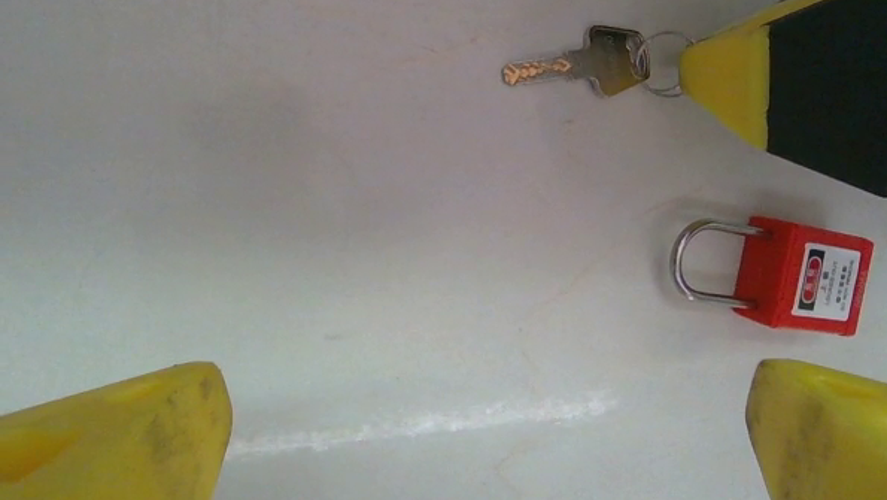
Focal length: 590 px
From the camera, which is not to the right of the other, the key @ column 611, row 61 or the red padlock @ column 802, row 275?
The key.

If one person said the key @ column 611, row 61 is left of the red padlock @ column 802, row 275 and another said the red padlock @ column 802, row 275 is left of the key @ column 611, row 61, which claim would be right, the first claim or the second claim?
The first claim.

